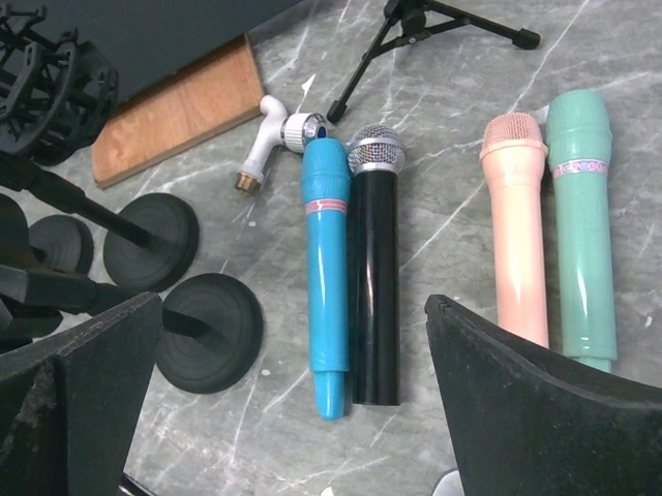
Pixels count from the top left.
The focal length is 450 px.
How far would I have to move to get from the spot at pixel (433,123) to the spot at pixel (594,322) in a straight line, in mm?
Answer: roughly 216 millimeters
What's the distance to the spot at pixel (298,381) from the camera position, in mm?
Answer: roughly 375 millimeters
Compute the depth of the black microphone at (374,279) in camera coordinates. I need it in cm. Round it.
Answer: roughly 35 centimeters
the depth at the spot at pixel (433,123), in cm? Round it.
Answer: roughly 42 centimeters
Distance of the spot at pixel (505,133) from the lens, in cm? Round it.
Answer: roughly 35 centimeters
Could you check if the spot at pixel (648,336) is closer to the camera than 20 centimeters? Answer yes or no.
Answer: no
